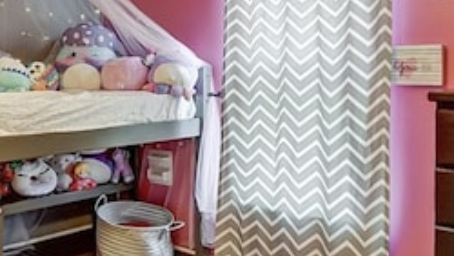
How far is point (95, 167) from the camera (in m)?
3.422
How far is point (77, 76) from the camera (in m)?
3.207
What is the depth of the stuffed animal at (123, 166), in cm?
356.1
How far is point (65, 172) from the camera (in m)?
3.266
